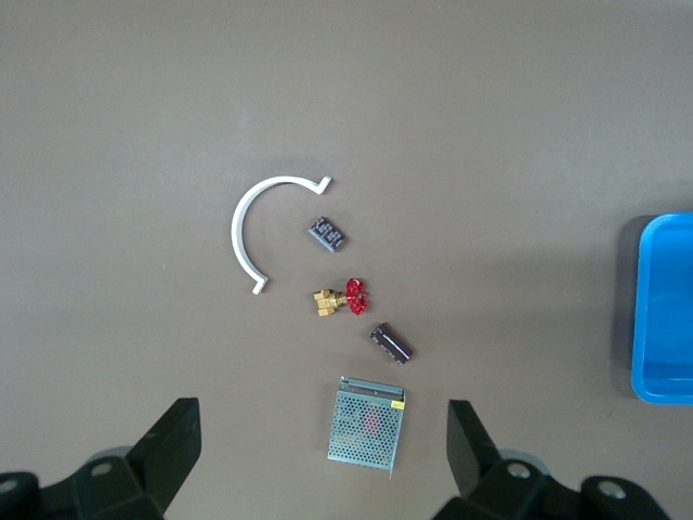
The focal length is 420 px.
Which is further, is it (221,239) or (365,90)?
(221,239)

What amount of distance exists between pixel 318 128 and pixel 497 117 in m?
0.25

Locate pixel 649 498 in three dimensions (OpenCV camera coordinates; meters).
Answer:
(0.067, 0.052, 0.093)

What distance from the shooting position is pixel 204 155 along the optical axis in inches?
24.32

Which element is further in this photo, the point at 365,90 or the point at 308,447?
the point at 308,447

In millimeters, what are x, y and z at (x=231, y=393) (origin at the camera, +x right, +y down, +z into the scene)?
(-188, 204, 662)

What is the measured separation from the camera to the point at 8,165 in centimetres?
64.5

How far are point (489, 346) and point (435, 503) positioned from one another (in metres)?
0.27

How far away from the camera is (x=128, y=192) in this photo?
635 millimetres

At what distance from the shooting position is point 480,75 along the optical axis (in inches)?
22.50

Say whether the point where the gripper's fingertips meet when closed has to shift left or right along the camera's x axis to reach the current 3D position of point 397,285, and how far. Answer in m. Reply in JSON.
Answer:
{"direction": "right", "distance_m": 0.081}

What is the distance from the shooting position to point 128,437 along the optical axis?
687mm

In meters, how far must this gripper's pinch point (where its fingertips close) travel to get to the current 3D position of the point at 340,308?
0.47

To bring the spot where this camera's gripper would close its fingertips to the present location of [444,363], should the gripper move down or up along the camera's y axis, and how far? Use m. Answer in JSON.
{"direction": "down", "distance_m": 0.086}

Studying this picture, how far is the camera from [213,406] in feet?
2.19

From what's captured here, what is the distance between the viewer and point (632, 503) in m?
0.09

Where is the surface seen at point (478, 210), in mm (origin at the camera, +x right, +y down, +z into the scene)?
(182, -76, 595)

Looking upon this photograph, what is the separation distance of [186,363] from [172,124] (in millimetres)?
367

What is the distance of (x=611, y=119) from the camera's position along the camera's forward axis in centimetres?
56.5

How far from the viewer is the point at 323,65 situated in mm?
587

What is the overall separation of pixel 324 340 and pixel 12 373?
20.75 inches

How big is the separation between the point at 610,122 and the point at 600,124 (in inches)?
0.50

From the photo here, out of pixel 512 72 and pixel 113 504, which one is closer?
pixel 113 504

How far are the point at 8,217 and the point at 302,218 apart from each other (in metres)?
0.47

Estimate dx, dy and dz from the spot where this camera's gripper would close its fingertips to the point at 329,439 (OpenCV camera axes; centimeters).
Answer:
(-2.1, 21.2, 49.4)
